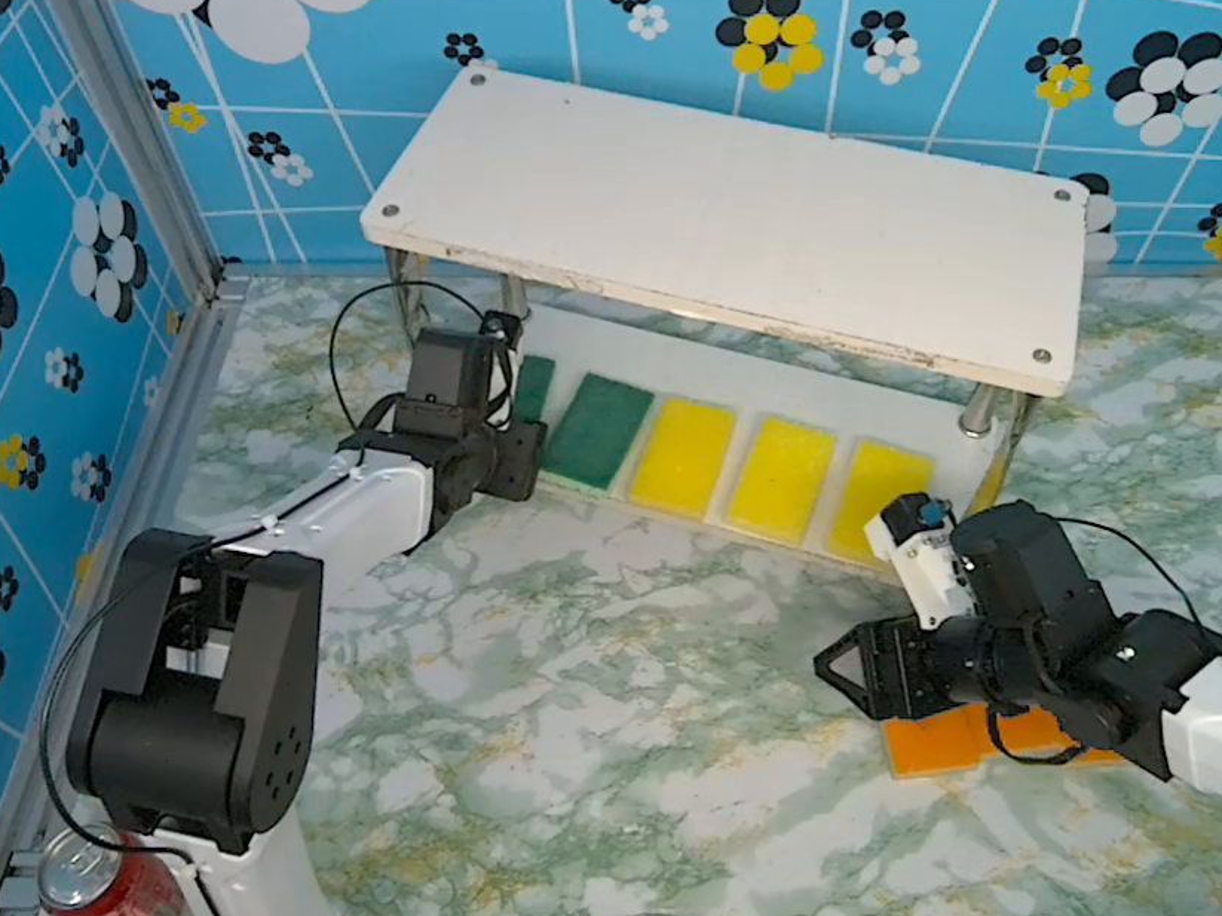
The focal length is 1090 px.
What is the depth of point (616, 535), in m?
1.015
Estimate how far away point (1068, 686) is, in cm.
62.3
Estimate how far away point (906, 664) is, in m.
0.729
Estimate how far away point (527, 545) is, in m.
1.014
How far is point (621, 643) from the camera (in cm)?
94.8
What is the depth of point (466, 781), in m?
0.876
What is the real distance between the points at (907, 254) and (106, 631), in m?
0.538
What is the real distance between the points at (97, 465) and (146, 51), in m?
0.402
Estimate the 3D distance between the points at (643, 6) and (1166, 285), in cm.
66.0
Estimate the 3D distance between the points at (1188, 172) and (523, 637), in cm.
84.1
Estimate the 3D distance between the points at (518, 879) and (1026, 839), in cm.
39.2
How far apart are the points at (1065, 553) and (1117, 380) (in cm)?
54.4
